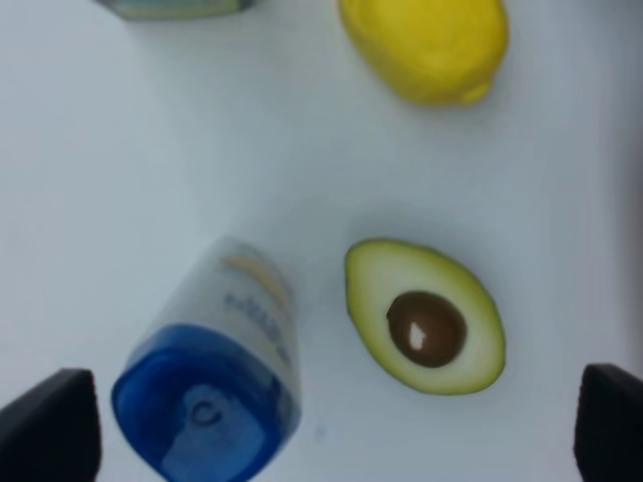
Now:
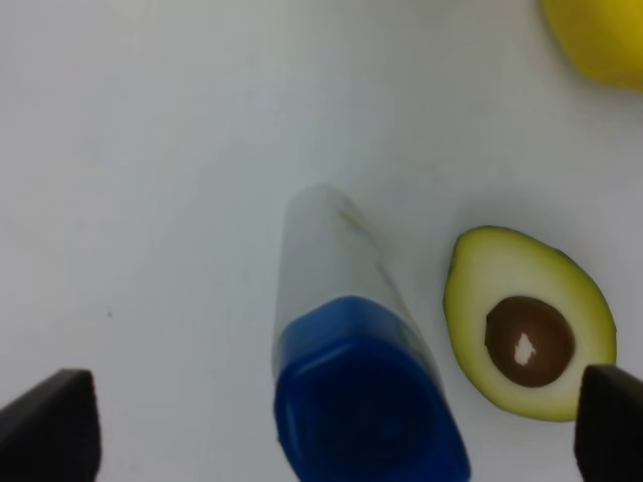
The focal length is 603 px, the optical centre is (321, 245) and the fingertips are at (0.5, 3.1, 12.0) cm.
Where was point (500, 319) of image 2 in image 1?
[396, 315]
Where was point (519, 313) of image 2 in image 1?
[410, 307]
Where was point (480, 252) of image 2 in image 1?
[365, 262]
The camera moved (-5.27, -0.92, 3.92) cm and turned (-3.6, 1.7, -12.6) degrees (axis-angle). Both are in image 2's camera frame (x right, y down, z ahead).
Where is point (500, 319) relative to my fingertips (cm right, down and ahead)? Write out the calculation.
Same point in image 1: (396, 315)
Lens distortion: small
Without the rotation = (396, 315) rotated by (3.6, -1.7, 12.6) degrees = (365, 290)
Disparity in x = 365 - 500 = -135 px
Pixels from centre = 365 - 321 = 44 px
Depth = (focal length * move right - pixels from centre * move ahead) / disparity = (603 * (-5.27) - 44 * 3.92) / (-135) = (-3177.81 - 172.48) / (-135) = -3350.29 / (-135) = 24.8 cm
Right of the camera = (x - centre x) * depth / focal length = (500 - 321) * 24.8 / 603 = 7.4 cm
Down from the camera = (y - centre y) * depth / focal length = (319 - 245) * 24.8 / 603 = 3.0 cm
From the fingertips = (right, down, depth) - fingertips = (7.4, 3.0, 24.8) - (0.5, 3.1, 12.0) = (6.9, -0.1, 12.8) cm
Would the fingertips close on that exact spot? no
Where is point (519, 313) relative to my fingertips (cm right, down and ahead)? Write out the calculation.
Same point in image 1: (410, 307)
Lens distortion: small
Without the rotation = (410, 307) rotated by (3.6, -1.7, 12.6) degrees = (380, 285)
Disparity in x = 380 - 519 = -139 px
Pixels from centre = 380 - 321 = 59 px
Depth = (focal length * move right - pixels from centre * move ahead) / disparity = (603 * (-5.27) - 59 * 3.92) / (-139) = (-3177.81 - 231.28) / (-139) = -3409.09 / (-139) = 24.5 cm
Right of the camera = (x - centre x) * depth / focal length = (519 - 321) * 24.5 / 603 = 8.0 cm
Down from the camera = (y - centre y) * depth / focal length = (313 - 245) * 24.5 / 603 = 2.8 cm
From the fingertips = (right, down, depth) - fingertips = (8.0, 2.8, 24.5) - (0.5, 3.1, 12.0) = (7.5, -0.3, 12.5) cm
Would the fingertips close on that exact spot? no
